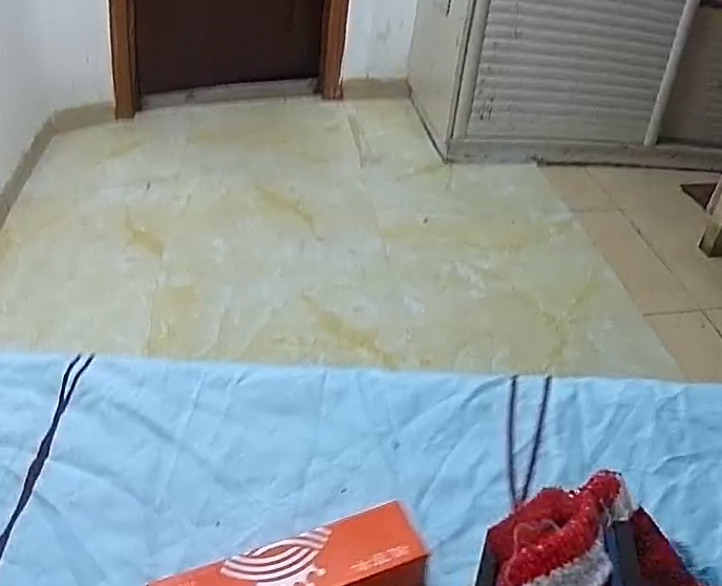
Question: Can you estimate how far the orange box seen at (x=288, y=584) is from the worktop seen at (x=28, y=495) (cm)? Number only.
Answer: 13

Question: I'd like the distance from the camera to the worktop seen at (x=28, y=495). Answer in cm. Number only.
Answer: 23

Question: Order the orange box seen at (x=288, y=584) and the spot at pixel (x=332, y=213) by distance to the camera: which is closest?
Answer: orange box seen at (x=288, y=584)

Question: Camera-to-spot at pixel (x=564, y=365) range (cm)? Number only.
Answer: 135

Question: Please verify whether the lens is less than 100 centimeters from the spot at pixel (x=226, y=39).
Answer: no

Question: Figure out whether the spot at pixel (x=172, y=98) or the spot at pixel (x=705, y=228) is nearer the camera.
Answer: spot at pixel (x=705, y=228)

Question: Please compute the straight-line distance between the spot at pixel (x=339, y=83) and the spot at pixel (x=705, y=228). Answer in cm. Number only.
Answer: 146

Question: From the camera's point of view, how much farther is the spot at pixel (x=339, y=83) than the spot at pixel (x=276, y=151) (cm)? Number only.
Answer: 34

